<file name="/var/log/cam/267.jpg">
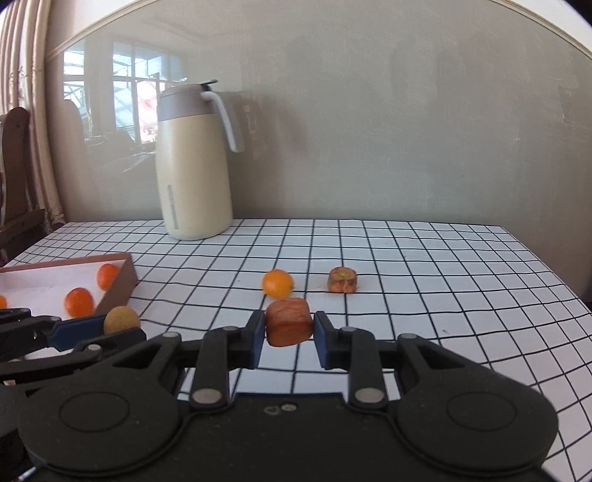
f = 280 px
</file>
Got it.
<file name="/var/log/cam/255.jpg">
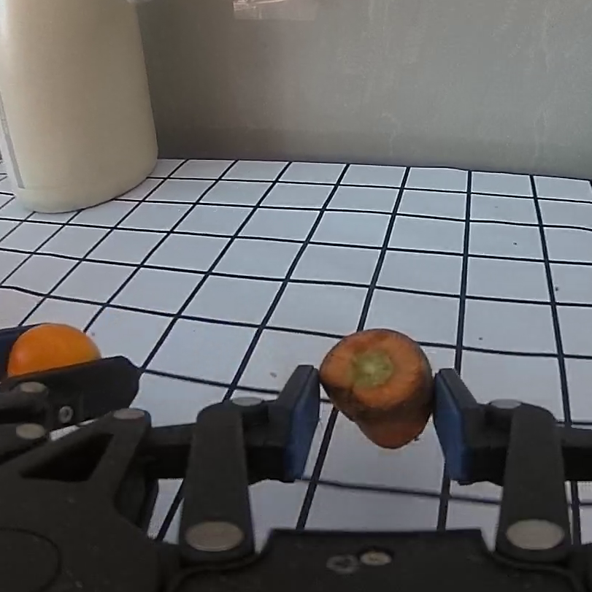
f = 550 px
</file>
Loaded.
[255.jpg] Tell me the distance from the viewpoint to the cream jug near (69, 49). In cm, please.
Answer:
I'd say 31.4 centimeters.
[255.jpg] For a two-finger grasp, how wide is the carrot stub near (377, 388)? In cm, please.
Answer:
3.3 centimeters
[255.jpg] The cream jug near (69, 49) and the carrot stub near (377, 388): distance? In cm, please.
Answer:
Around 32.7 centimeters, point to point.
